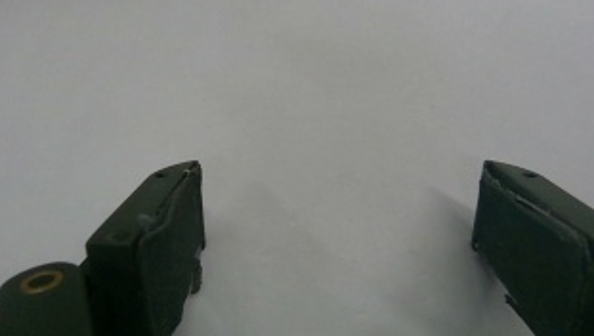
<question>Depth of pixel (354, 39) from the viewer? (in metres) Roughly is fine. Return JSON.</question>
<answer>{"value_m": 0.15}</answer>
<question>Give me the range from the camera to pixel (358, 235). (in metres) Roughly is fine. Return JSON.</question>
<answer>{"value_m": 0.11}</answer>
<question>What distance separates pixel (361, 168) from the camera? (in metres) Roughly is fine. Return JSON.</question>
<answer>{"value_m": 0.12}</answer>
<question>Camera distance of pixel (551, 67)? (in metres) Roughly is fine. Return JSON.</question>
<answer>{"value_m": 0.14}</answer>
